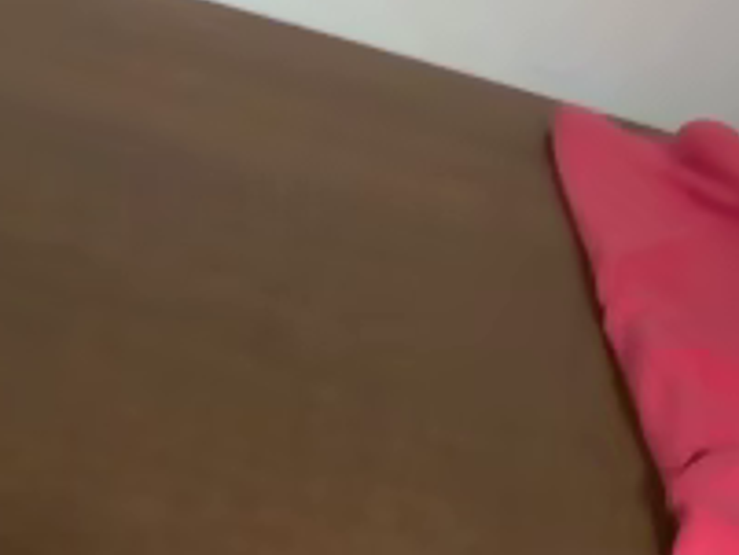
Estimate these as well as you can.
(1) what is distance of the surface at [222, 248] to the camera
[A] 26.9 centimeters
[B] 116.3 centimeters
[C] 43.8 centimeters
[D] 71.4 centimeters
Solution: C
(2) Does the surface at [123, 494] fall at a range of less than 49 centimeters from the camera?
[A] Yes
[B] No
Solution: A
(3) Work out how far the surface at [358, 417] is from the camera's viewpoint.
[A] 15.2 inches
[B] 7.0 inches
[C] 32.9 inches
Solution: A
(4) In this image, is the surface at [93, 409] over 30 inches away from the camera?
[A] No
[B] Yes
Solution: A
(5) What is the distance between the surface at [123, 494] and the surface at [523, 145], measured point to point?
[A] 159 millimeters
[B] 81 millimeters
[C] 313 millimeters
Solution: C
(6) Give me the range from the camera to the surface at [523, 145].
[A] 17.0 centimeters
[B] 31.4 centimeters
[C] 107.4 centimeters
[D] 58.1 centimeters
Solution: D
